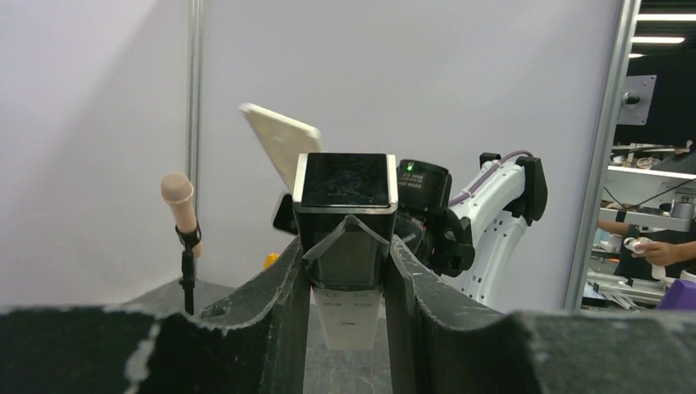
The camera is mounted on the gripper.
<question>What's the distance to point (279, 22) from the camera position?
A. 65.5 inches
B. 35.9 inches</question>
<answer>B. 35.9 inches</answer>
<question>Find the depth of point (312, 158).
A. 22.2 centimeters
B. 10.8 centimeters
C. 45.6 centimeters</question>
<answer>B. 10.8 centimeters</answer>
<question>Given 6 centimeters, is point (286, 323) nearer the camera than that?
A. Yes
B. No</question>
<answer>B. No</answer>
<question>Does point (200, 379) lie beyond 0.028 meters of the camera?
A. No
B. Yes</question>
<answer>B. Yes</answer>
